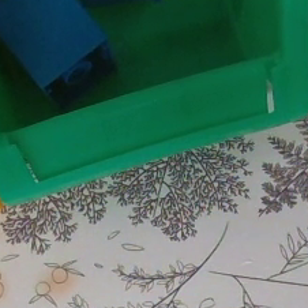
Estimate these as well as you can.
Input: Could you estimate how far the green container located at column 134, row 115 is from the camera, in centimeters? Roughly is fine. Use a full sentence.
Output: The green container located at column 134, row 115 sits 19 centimeters from the camera.
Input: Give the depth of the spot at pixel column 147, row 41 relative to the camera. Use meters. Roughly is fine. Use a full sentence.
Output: The range from the camera to the spot at pixel column 147, row 41 is 0.24 meters.
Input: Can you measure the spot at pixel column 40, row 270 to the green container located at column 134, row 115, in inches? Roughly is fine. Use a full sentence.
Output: Between the spot at pixel column 40, row 270 and the green container located at column 134, row 115, the distance is 3 inches.
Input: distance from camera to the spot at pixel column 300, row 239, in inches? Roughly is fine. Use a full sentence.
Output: Seen from the camera, the spot at pixel column 300, row 239 lies at a depth of 9 inches.
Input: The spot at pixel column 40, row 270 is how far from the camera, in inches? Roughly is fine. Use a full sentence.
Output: The spot at pixel column 40, row 270 has a depth from the camera of 9 inches.
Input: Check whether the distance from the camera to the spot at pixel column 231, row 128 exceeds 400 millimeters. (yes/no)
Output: No
